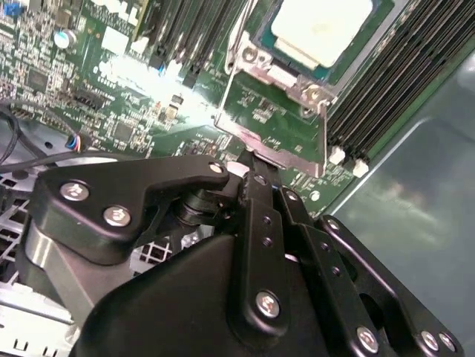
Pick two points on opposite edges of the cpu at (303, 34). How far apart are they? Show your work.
Real size ≈ 4.6 cm
Endpoints: (272, 34), (355, 34)
Size in the image = 355 - 272 = 83 px
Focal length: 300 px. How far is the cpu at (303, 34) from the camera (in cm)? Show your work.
Depth = focal length * real size / size in the image = 300 * 4.6 / 83 = 16.6 cm
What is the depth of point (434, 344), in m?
0.082
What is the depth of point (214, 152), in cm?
21.0
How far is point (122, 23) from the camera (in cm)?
16.6
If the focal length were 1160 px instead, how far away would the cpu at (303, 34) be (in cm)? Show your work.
Depth = focal length * real size / size in the image = 1160 * 4.6 / 83 = 64.3 cm
